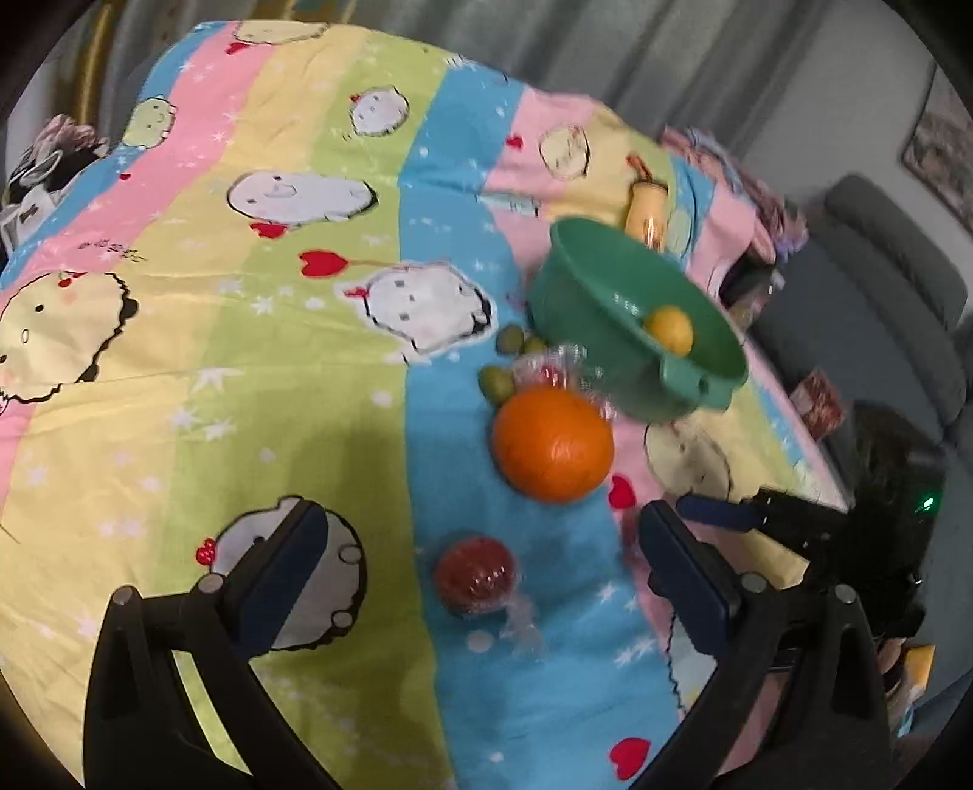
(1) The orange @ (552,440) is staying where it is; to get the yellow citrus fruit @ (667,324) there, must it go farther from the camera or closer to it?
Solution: Closer.
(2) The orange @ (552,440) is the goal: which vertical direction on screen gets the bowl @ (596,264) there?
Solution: Down.
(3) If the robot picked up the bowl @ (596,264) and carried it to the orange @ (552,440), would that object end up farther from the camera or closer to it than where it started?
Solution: Closer.
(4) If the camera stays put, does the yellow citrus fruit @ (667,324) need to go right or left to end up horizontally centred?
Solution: Left.
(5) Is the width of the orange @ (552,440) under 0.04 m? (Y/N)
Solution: N.
